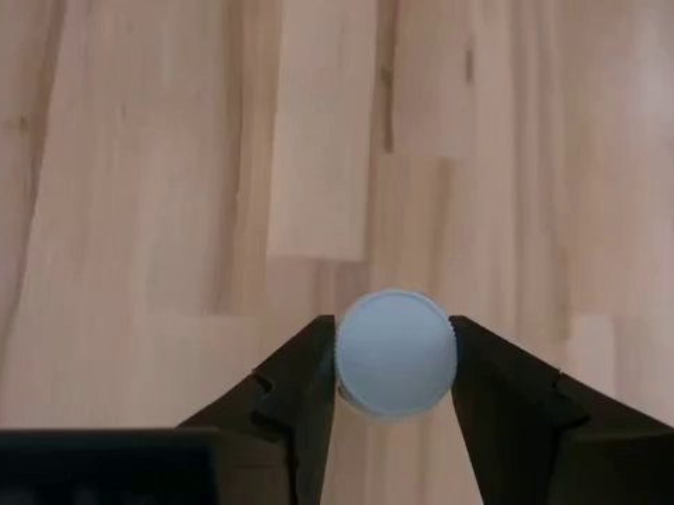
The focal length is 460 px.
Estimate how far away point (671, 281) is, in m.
0.218
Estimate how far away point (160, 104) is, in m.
0.196
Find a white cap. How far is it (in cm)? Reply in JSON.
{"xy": [395, 341], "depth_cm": 9.4}
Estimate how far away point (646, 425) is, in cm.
6.0
